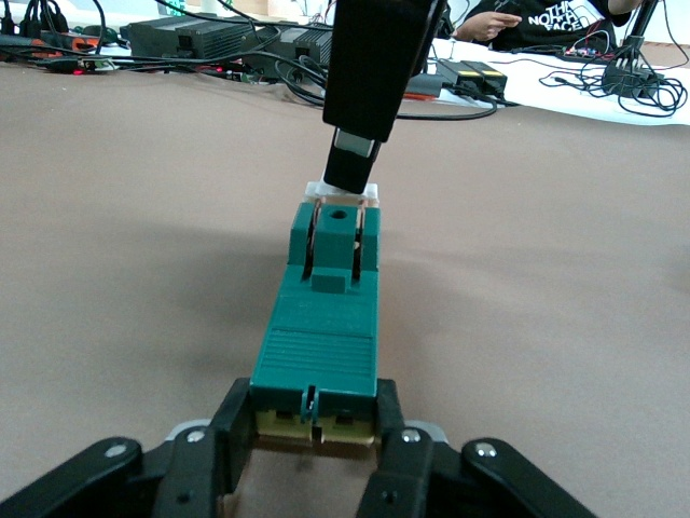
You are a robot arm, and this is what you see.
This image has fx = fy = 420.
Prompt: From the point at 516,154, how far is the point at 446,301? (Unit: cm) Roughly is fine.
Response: 27 centimetres.

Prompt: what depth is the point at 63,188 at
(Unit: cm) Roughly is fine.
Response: 30 centimetres.

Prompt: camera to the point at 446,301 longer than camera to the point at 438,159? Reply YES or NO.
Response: NO.

